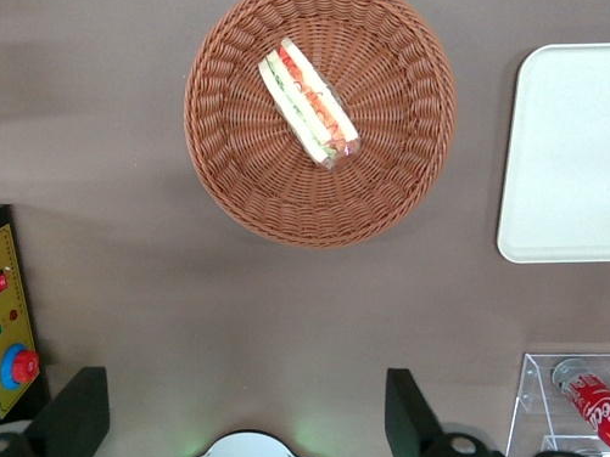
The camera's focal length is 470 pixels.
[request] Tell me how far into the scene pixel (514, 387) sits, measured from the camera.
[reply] The distance between the lens and pixel (514, 387) is 27.6 in.
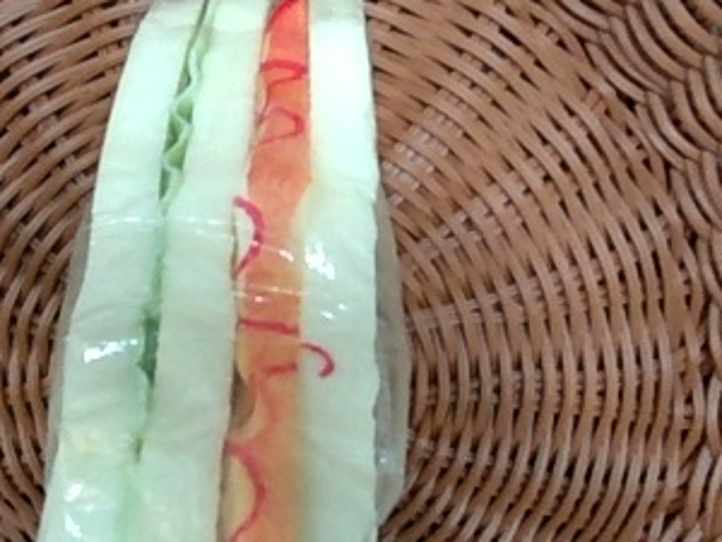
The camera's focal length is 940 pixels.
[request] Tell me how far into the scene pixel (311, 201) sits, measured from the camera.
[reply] The distance between the lens and pixel (311, 201) is 6.2 in.
